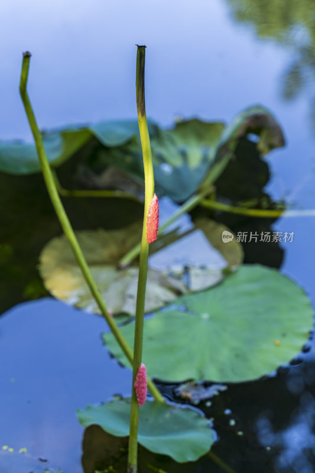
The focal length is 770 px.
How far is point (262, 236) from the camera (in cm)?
149.9
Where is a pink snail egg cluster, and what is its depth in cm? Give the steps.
Pixel: (152, 220)
Edges: (150, 242), (155, 194)
Apparent span = sqrt((155 - 150)^2 + (242 - 194)^2) = 48 px
True span ≈ 5.0 cm
Distance from the camera = focal length * true span / apparent span = 770 * 5.0 / 48 = 80.2 cm
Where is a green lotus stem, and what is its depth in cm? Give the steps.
Pixel: (67, 222)
Edges: (24, 54), (156, 399)
Apparent span = sqrt((156 - 24)^2 + (399 - 54)^2) = 369 px
True span ≈ 48.3 cm
Distance from the camera = focal length * true span / apparent span = 770 * 48.3 / 369 = 100.8 cm
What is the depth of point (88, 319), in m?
1.311
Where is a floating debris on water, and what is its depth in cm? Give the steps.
Pixel: (198, 391)
Edges: (174, 392), (226, 390)
Apparent span = sqrt((226 - 174)^2 + (392 - 390)^2) = 52 px
True span ≈ 7.7 cm
Distance from the camera = focal length * true span / apparent span = 770 * 7.7 / 52 = 114.0 cm
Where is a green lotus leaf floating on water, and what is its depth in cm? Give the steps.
Pixel: (226, 330)
Edges: (117, 359), (311, 307)
Apparent span = sqrt((311 - 117)^2 + (359 - 307)^2) = 201 px
True span ≈ 32.5 cm
Distance from the camera = focal length * true span / apparent span = 770 * 32.5 / 201 = 124.5 cm
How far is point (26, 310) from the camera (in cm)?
133.5
